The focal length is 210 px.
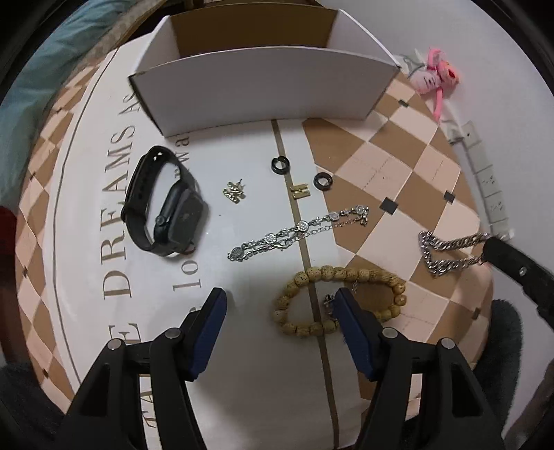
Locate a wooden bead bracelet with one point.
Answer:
(332, 298)

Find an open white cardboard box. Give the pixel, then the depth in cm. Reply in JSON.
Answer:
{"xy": [256, 83], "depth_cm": 11.3}

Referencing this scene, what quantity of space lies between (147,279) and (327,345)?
12.8 centimetres

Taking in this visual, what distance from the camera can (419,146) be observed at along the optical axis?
16.7 centimetres

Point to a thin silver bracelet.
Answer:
(298, 232)

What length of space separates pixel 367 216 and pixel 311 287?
66 mm

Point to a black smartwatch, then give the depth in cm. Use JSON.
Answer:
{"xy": [166, 208], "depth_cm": 10.0}

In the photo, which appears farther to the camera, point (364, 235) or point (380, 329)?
point (364, 235)

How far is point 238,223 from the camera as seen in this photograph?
135mm

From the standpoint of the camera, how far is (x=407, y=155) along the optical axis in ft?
0.534

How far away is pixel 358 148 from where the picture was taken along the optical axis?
157 millimetres

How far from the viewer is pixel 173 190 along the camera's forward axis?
10.3 centimetres

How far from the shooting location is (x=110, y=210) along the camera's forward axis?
127 mm

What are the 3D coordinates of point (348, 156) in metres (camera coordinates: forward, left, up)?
(0.154, -0.055, 0.062)

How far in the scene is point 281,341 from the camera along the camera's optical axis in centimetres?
12.3

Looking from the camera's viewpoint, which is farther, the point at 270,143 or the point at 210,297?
the point at 270,143

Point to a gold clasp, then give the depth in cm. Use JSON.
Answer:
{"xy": [300, 190], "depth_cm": 14.3}

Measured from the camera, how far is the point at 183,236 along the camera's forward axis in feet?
0.373

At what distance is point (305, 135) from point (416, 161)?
0.111m

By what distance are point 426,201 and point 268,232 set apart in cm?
14.2

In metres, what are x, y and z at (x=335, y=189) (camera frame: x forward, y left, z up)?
(0.147, -0.041, 0.033)

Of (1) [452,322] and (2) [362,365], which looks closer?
(2) [362,365]
